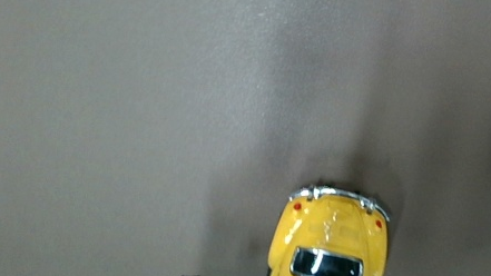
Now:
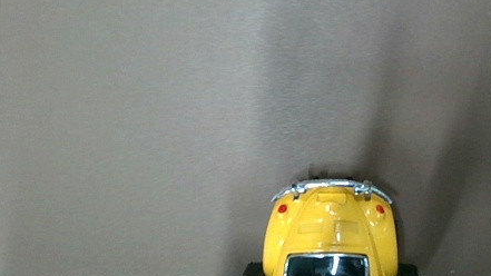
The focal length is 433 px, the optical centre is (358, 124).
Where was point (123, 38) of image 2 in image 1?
[102, 65]
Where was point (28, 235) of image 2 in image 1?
[9, 236]
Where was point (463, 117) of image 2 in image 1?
[398, 143]
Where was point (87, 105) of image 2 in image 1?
[68, 122]
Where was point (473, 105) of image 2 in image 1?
[406, 133]
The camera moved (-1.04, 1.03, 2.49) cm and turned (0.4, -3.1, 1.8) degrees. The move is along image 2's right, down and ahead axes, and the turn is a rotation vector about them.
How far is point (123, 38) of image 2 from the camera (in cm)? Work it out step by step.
In image 1: (102, 65)
Lens distortion: small
Corrected for the turn = (102, 65) rotated by (-0.4, 3.1, -1.8) degrees = (131, 77)
Disparity in y = 77 − 38 = 39 px
Pixels from centre = 77 − 124 = -47 px
Depth = (focal length × move down − pixels from centre × move ahead) / disparity = (433 × 1.03 − (-47) × 2.49) / 39 = (445.99 − (-117.03)) / 39 = 563.02 / 39 = 14.4 cm
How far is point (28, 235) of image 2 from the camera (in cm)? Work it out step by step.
In image 1: (9, 236)
Lens distortion: small
Corrected for the turn = (9, 236) rotated by (-0.4, 3.1, -1.8) degrees = (49, 245)
Disparity in x = 49 − 28 = 21 px
Pixels from centre = 49 − 358 = -309 px
Depth = (focal length × move right − pixels from centre × move ahead) / disparity = (433 × (-1.04) − (-309) × 2.49) / 21 = (-450.32 − (-769.41)) / 21 = 319.09 / 21 = 15.2 cm
